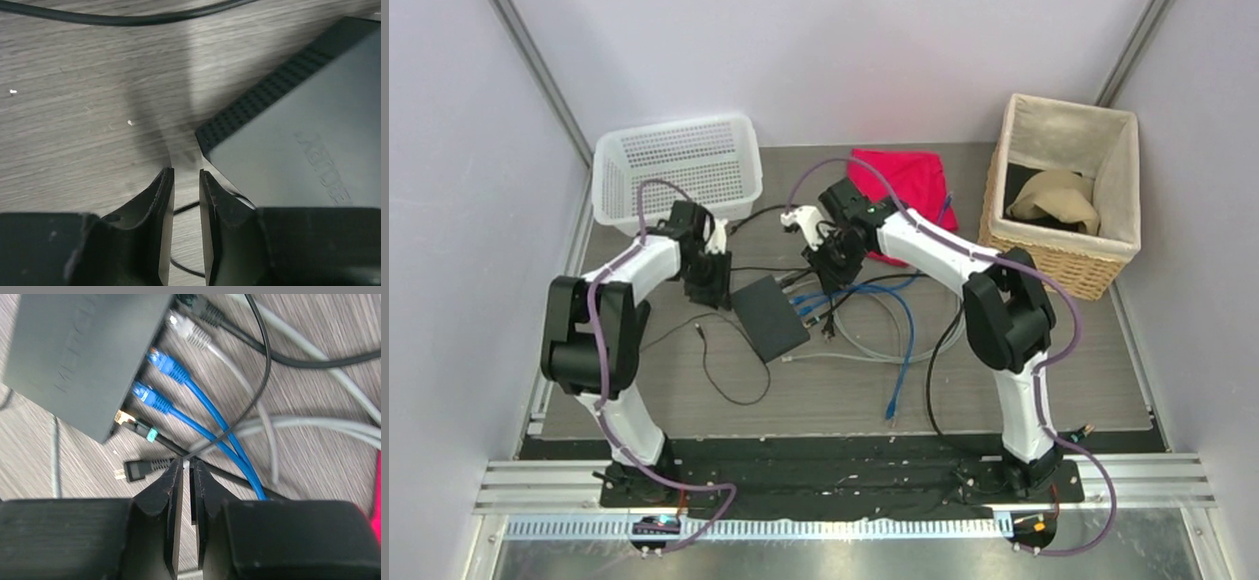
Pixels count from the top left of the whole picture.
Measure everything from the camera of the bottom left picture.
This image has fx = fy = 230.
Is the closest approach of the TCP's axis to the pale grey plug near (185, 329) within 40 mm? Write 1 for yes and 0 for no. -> 0
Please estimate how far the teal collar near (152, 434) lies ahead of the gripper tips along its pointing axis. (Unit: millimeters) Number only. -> 42
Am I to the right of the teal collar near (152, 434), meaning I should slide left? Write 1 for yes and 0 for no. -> 1
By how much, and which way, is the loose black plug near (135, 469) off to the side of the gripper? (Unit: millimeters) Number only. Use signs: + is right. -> -45
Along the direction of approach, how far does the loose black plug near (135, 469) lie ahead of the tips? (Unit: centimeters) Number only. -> 2.5
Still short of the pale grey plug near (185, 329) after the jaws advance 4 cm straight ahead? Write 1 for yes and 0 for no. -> 1
